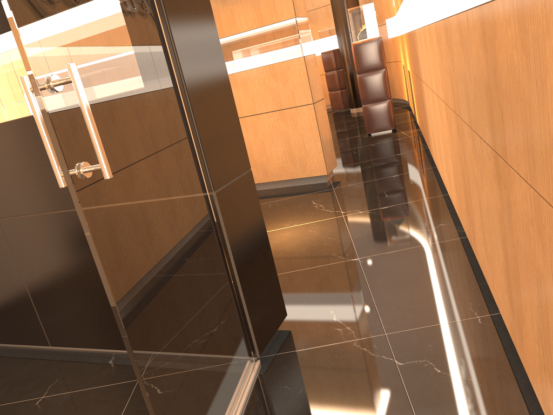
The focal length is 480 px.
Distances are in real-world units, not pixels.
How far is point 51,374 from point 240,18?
13.4ft

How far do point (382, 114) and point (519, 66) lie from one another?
6.66 meters

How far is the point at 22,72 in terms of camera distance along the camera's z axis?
2.37 m

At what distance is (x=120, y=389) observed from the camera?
252 centimetres

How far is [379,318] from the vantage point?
103 inches

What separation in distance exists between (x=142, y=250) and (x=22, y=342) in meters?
2.14

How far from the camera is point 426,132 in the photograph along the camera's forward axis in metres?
5.56

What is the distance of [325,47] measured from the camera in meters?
11.8

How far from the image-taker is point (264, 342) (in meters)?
2.48

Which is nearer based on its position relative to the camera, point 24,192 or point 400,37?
point 24,192

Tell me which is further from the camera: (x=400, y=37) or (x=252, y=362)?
(x=400, y=37)

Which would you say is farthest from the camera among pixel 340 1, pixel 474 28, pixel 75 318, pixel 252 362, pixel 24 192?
pixel 340 1

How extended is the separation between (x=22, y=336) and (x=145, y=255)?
209 cm

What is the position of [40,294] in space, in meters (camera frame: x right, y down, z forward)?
(-1.44, 0.53, 2.91)

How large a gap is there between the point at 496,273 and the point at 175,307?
143cm

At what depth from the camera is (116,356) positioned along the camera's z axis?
9.38ft

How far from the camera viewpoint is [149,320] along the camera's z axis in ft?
5.12

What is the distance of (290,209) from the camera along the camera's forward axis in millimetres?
4928

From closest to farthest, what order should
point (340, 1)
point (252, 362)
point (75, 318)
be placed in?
point (252, 362)
point (75, 318)
point (340, 1)

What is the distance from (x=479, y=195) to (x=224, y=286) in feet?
4.21

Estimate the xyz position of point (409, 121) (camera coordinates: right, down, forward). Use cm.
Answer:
(234, -151, 840)

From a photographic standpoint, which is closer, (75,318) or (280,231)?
(75,318)

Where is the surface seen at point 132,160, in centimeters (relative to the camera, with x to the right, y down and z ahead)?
(-48, -16, 160)
